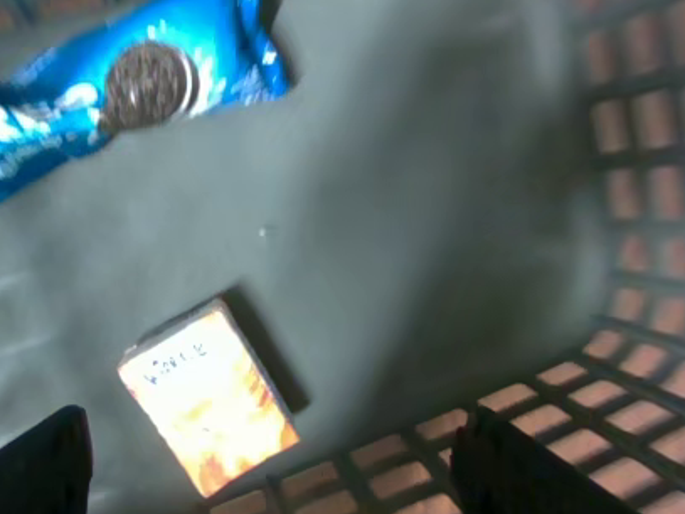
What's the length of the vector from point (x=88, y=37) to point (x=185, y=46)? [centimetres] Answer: Close to 4.2 cm.
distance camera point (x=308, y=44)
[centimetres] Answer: That's 25.8 cm.
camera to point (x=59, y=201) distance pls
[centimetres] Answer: It's 23.2 cm away.
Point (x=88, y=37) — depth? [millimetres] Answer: 208 mm, roughly.
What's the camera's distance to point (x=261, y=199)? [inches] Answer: Point (x=261, y=199) sits about 10.3 in away.
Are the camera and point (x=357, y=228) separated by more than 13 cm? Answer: Yes.
